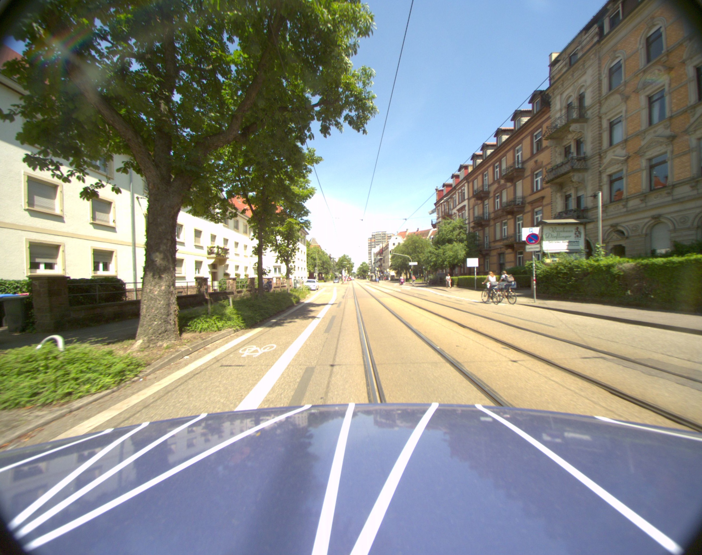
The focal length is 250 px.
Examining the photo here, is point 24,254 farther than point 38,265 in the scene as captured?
No

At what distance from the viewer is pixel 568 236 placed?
49.1 ft

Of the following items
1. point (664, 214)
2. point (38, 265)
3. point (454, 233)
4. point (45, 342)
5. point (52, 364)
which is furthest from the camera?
point (454, 233)

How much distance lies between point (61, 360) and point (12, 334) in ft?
20.9

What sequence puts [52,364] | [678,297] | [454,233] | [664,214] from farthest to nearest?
[454,233] > [664,214] > [678,297] > [52,364]

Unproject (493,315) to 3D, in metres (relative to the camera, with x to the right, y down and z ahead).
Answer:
(5.33, 1.33, 9.29)

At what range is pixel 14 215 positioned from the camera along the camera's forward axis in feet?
35.3

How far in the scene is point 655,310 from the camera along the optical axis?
29.2 feet

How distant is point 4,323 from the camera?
26.4 ft

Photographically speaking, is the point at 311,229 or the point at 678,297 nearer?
the point at 678,297

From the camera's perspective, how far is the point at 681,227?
12.9 metres

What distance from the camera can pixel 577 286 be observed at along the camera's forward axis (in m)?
12.4

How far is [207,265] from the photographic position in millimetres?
24968

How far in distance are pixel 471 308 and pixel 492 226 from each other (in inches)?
931

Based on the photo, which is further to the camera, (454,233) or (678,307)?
(454,233)

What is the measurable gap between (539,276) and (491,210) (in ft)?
60.8

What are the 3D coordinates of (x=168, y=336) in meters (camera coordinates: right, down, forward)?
(-4.28, 1.32, 5.75)

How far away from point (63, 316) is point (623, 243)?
90.8 ft

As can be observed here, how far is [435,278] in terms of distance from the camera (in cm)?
3833

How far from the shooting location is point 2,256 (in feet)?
33.9

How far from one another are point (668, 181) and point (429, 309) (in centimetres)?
1525

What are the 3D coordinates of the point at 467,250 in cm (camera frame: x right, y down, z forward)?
(1415, -364, 3017)

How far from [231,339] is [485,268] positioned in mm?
32789
